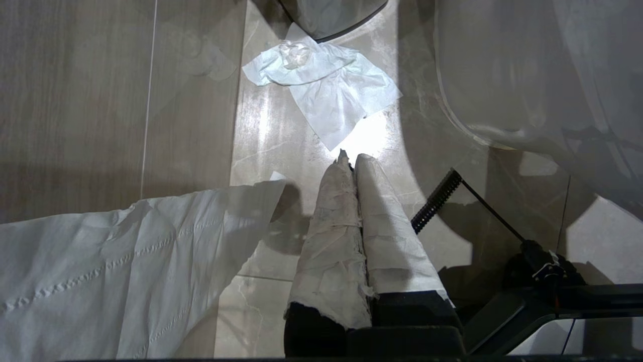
> Measure the crumpled tissue at (326,85) to the point at (174,309), straight line. Measure in centimetres. Round it.
47 cm
> Does the camera see the point at (174,309) at a greater distance than the crumpled tissue at (326,85)?
no
> Which is the closer of the two, the point at (271,318) or the point at (34,194)?
the point at (34,194)
> Using depth, how far is the point at (437,185) from the point at (459,282) (centimetres)? Round it.
19 cm
> What distance separates the point at (530,175) from the camera (centimetres)? Round it.
59 cm
> How far is the point at (345,24) from me, looking through this camera (centimetres)? Round it.
54 cm
> Compute the depth of the point at (437,185) in camera coordinates. Measure in centimetres. Round it.
59 cm
